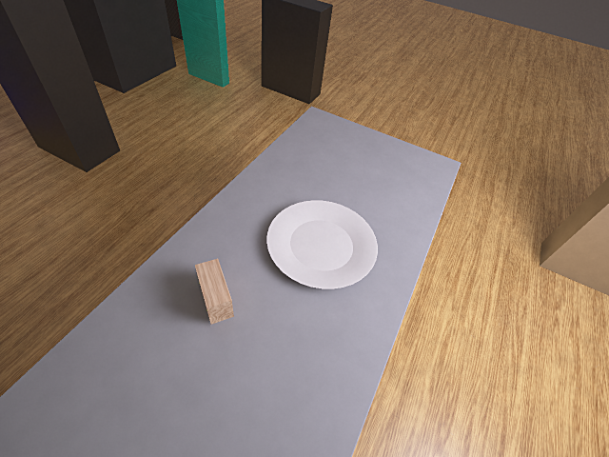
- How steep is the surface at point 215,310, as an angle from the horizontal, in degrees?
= 89
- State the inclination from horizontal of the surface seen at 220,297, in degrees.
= 1
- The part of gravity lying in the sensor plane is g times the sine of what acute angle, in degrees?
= 40
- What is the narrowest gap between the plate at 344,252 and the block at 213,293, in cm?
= 11.2
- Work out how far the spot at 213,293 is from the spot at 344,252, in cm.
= 31.7
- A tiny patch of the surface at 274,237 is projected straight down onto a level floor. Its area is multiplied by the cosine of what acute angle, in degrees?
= 16
